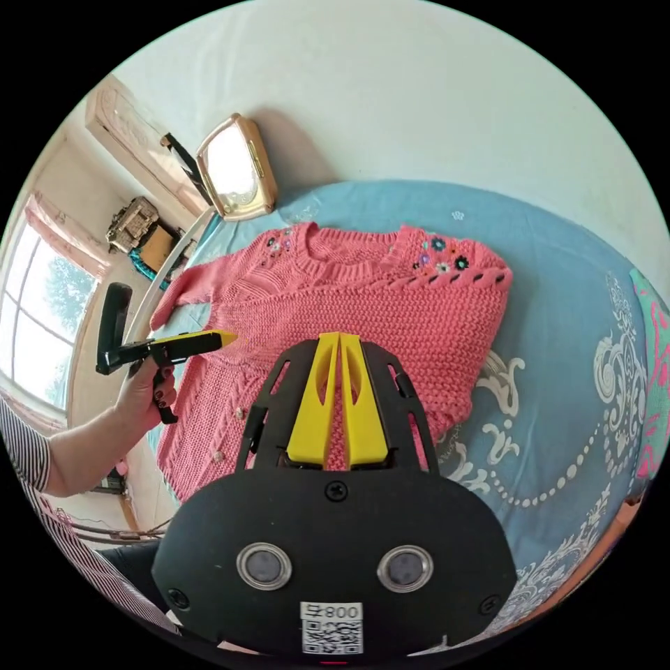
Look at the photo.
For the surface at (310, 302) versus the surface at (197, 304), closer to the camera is the surface at (310, 302).
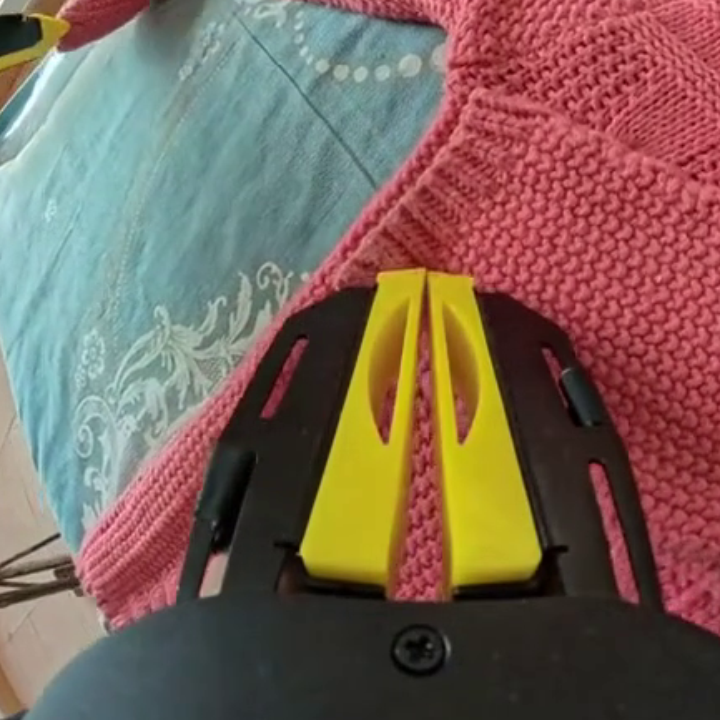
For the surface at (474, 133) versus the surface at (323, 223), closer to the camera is the surface at (474, 133).
